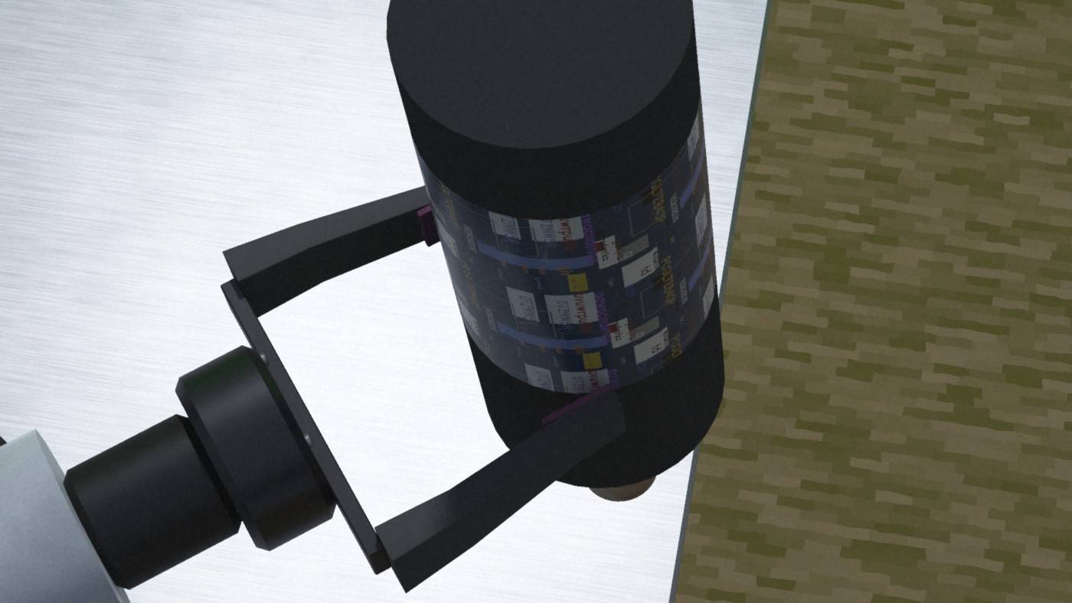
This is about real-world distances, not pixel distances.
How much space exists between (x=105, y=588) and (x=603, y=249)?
0.193 meters

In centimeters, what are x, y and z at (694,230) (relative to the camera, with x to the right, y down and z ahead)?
(4.9, -2.2, 80.5)

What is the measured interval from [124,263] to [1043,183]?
1.236 m

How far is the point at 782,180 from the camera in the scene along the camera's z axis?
229.2cm

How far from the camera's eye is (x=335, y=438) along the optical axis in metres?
1.191

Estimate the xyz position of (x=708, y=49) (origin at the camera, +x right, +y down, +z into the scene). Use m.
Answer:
(0.087, -0.127, 1.306)

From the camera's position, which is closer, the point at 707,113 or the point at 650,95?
the point at 650,95

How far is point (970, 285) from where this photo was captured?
7.331ft

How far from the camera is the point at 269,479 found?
825 millimetres

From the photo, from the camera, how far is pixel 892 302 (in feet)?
7.302

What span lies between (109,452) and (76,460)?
35.2cm

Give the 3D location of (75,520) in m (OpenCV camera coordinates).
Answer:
(-0.144, 0.069, 0.809)

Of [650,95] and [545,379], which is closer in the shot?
[650,95]

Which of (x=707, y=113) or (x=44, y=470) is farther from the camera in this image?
(x=707, y=113)

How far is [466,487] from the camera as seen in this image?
82.7 cm

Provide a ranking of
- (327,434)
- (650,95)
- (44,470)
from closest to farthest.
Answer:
1. (650,95)
2. (44,470)
3. (327,434)

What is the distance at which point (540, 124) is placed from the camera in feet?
2.360

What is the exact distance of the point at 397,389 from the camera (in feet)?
3.950

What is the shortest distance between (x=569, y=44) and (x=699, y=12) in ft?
1.957

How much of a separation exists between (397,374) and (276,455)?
1.262 ft

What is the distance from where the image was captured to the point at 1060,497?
6.982ft

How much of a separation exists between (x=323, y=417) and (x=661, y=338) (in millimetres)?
389

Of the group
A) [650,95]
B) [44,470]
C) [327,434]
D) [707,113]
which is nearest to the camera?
[650,95]
